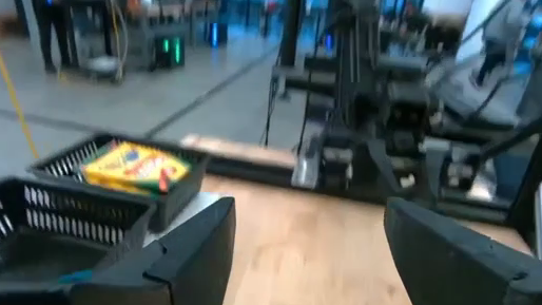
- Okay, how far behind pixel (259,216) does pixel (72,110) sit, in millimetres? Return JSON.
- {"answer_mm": 2535}
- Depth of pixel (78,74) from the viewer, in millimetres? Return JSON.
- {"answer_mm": 4086}
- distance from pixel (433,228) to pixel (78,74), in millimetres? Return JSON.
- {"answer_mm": 4729}
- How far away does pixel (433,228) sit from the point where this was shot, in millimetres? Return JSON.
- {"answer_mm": 80}
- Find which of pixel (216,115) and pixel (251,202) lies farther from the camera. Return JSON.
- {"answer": "pixel (216,115)"}
